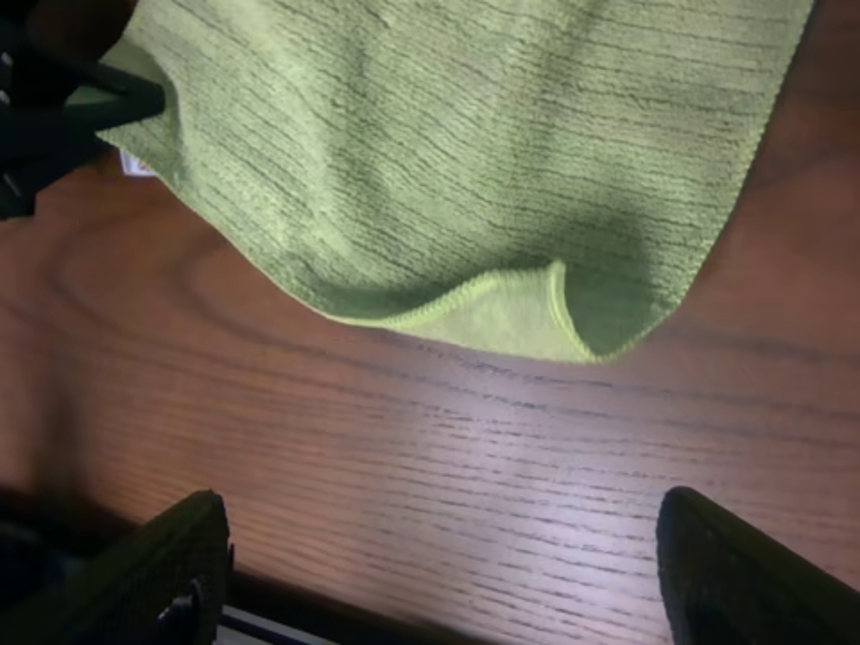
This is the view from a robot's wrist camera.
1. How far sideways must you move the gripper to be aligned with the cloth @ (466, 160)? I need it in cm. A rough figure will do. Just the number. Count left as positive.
-1
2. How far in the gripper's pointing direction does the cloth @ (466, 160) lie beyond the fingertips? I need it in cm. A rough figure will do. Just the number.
16
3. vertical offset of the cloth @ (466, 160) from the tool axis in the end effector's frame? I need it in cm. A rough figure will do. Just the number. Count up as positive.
3
